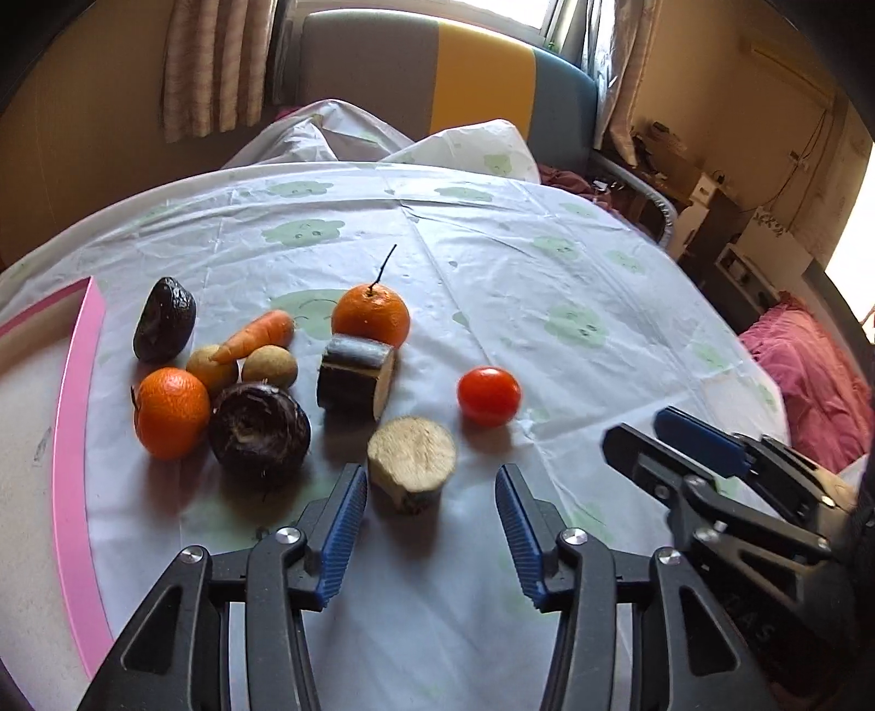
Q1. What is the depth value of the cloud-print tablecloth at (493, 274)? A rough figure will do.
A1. 25 cm

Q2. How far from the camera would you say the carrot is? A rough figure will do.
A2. 15 cm

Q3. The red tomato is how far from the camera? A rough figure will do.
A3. 15 cm

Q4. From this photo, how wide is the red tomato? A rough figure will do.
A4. 3 cm

